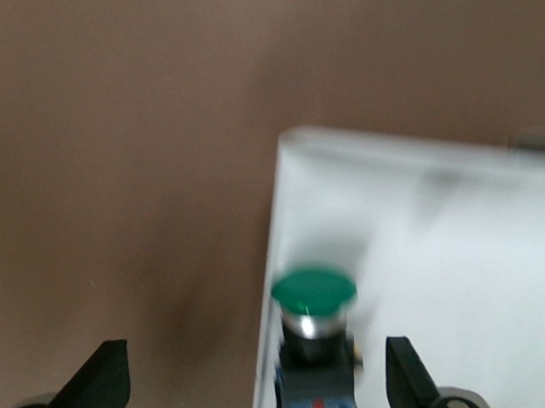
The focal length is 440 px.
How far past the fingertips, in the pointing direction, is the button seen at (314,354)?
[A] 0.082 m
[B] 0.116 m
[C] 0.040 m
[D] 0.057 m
[A] 0.082 m
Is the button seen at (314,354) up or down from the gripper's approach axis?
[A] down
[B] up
[A] down
